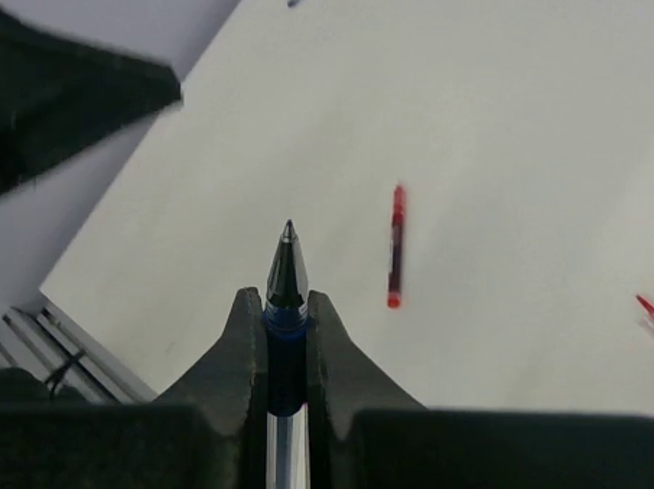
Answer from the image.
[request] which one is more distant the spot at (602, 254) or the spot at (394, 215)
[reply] spot at (394, 215)
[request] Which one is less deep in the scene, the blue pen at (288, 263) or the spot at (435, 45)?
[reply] blue pen at (288, 263)
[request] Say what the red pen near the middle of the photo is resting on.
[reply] The red pen is lying on a white tabletop.
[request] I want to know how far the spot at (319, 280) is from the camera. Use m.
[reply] 0.506
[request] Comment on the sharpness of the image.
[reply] The image is somewhat soft and blurry, with little fine detail visible.
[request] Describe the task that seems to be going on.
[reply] The gripper seems to be picking up or moving pens at a white table.
